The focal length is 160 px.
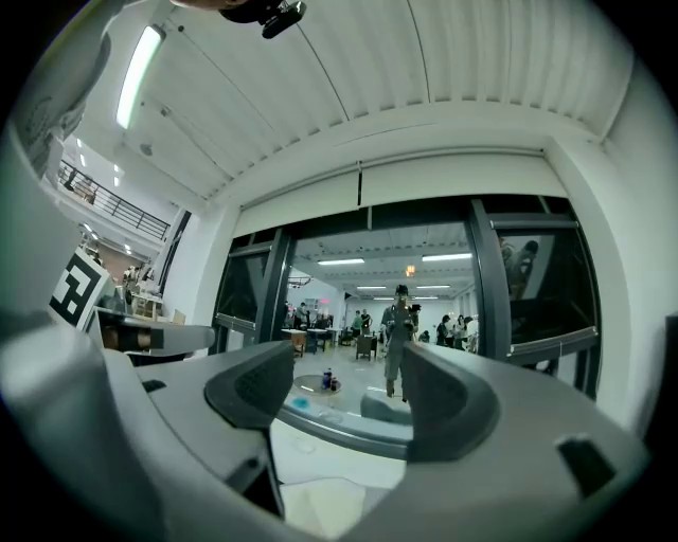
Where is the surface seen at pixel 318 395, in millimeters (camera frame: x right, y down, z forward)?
(-287, 1336, 1388)

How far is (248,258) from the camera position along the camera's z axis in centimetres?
165.4

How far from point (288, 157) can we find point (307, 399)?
2.419 meters

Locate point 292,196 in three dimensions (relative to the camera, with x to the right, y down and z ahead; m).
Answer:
(-0.547, -0.734, 1.525)

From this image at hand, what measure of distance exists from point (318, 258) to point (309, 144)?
309.6 centimetres

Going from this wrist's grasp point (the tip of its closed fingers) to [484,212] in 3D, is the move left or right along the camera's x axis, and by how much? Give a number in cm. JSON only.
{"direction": "right", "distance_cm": 90.4}

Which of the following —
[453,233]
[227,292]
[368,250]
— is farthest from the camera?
[368,250]

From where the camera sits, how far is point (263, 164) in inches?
60.16

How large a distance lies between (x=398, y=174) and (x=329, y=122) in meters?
0.816

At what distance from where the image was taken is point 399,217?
1.304 meters

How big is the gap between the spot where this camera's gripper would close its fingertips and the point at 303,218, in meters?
1.359

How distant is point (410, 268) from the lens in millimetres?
4223

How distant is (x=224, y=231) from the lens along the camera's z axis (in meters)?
1.715

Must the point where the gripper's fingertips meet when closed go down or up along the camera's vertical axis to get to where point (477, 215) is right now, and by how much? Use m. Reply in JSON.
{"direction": "up", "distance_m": 0.387}

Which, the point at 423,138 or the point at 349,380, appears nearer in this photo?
the point at 423,138

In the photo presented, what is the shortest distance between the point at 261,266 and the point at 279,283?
308 mm

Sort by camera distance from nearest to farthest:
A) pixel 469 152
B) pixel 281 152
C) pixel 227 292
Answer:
pixel 469 152, pixel 281 152, pixel 227 292

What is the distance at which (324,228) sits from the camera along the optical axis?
5.160 ft

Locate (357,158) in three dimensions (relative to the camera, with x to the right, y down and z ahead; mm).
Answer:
(102, -952, 1232)

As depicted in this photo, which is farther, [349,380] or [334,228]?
[349,380]

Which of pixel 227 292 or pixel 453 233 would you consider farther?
pixel 453 233

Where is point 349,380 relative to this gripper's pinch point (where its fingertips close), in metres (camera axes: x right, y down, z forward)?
(0.072, 2.252, 2.737)

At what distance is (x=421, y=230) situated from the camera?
2.703 m

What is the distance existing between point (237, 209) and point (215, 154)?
0.774 m

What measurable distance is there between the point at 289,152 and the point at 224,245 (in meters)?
1.352

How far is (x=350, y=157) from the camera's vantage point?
1.233m

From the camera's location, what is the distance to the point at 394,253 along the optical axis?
138.10 inches
